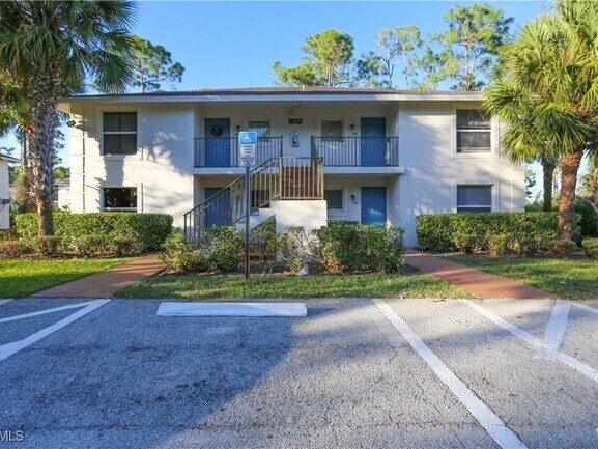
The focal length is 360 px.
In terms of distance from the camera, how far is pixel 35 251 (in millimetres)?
9522

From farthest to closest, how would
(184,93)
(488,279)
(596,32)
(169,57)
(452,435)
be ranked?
(169,57) > (184,93) > (596,32) > (488,279) > (452,435)

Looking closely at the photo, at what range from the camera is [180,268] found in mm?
7580

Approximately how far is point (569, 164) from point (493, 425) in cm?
1028

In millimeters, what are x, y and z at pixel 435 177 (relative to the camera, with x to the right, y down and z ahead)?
(4771, -1633, 12776)

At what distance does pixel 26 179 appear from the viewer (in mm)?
20174

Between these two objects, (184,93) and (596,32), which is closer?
(596,32)

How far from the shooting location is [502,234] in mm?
10852

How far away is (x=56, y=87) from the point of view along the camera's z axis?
9.88 m

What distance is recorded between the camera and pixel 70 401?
264 cm

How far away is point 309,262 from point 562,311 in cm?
447

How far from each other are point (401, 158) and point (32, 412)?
12190mm

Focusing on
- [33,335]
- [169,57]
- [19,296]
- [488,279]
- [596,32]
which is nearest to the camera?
[33,335]

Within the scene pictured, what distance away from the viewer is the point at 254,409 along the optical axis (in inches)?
102

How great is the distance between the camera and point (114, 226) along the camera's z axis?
1087 centimetres

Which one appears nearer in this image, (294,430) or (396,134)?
(294,430)

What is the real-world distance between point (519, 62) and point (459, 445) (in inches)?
429

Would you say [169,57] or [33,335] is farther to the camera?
[169,57]

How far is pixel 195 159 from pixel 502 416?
12.0m

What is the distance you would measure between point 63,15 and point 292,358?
10.9m

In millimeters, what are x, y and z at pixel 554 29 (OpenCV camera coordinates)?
(6555, -4998, 9469)

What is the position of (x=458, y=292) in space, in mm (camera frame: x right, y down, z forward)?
(2653, 1137, 6100)

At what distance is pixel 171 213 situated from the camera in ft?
41.5
